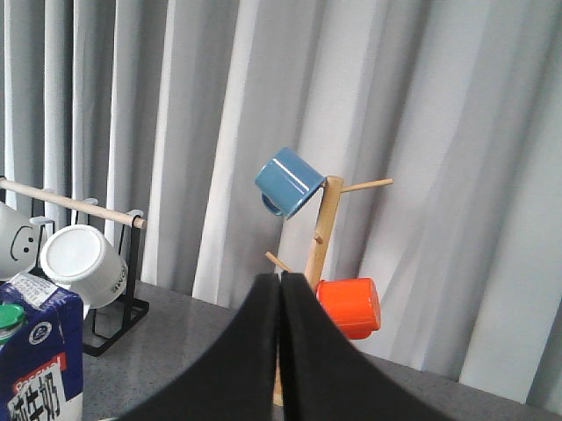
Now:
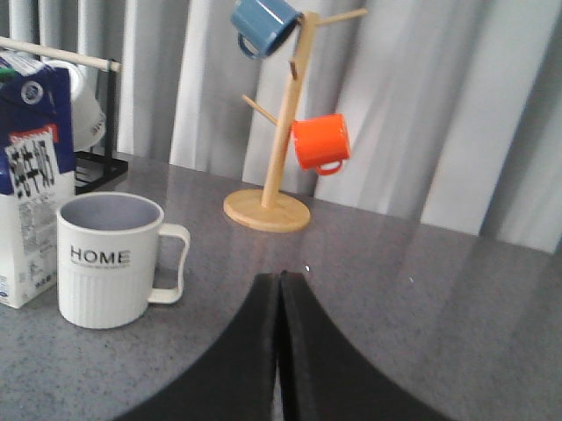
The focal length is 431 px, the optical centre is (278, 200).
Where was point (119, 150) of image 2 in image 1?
[143, 280]
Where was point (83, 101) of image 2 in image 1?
[104, 267]
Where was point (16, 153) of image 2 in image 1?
[19, 401]
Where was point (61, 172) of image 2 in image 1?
[67, 399]
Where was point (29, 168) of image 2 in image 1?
[33, 410]
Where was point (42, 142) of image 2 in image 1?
[49, 375]
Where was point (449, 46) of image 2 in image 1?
[484, 202]
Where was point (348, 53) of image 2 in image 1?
[376, 201]
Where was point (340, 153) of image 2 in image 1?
[369, 323]
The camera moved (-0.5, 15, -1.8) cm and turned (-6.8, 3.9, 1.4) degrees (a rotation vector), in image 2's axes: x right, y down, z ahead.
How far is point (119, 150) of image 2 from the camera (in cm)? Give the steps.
Match in image 1: (143, 280)
Lens distortion: small
Corrected for the turn = (143, 280) rotated by (6.8, -3.9, -1.4) degrees = (114, 233)
Parallax in y = 233 − 150 = 83 px
Pixels from centre = 233 − 200 = 33 px
Depth = (focal length × move down − pixels from centre × move ahead) / parallax = (431 × 15 − 33 × (-1.8)) / 83 = (6465 − (-59.4)) / 83 = 6524.4 / 83 = 78.6 cm
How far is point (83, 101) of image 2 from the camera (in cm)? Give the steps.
Match in image 1: (104, 267)
Lens distortion: small
Corrected for the turn = (104, 267) rotated by (6.8, -3.9, -1.4) degrees = (72, 221)
Parallax in y = 221 − 101 = 120 px
Pixels from centre = 221 − 200 = 21 px
Depth = (focal length × move down − pixels from centre × move ahead) / parallax = (431 × 15 − 21 × (-1.8)) / 120 = (6465 − (-37.8)) / 120 = 6502.8 / 120 = 54.2 cm
